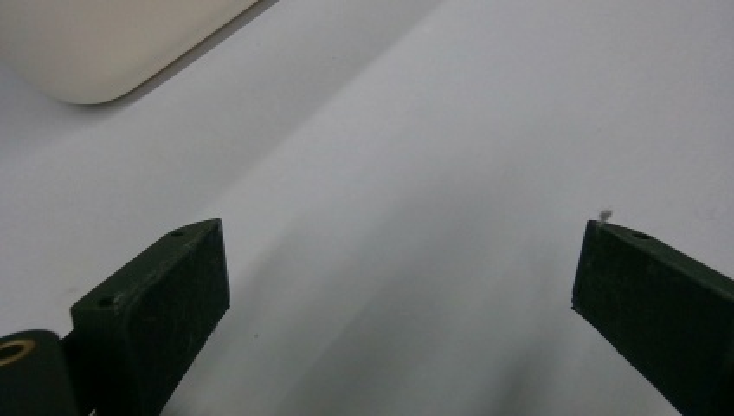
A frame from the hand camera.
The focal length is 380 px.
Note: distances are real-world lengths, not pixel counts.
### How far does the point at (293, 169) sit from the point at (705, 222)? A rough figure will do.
Around 0.15 meters, point to point.

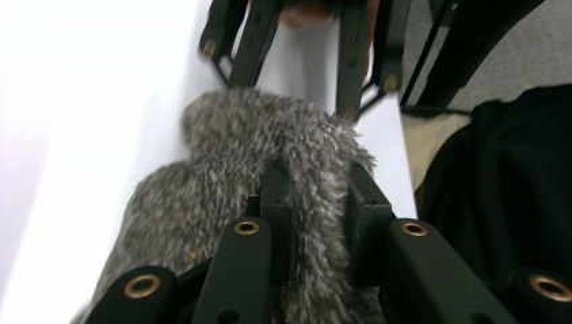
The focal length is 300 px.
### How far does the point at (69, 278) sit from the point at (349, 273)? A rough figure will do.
Around 0.16 meters, point to point.

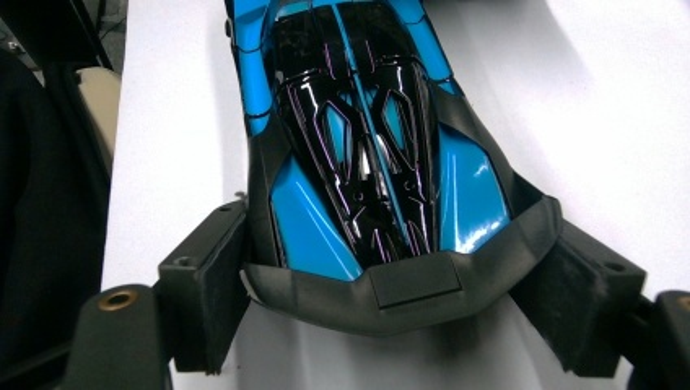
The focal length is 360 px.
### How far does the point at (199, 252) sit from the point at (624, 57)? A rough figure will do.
Around 0.17 meters, point to point.

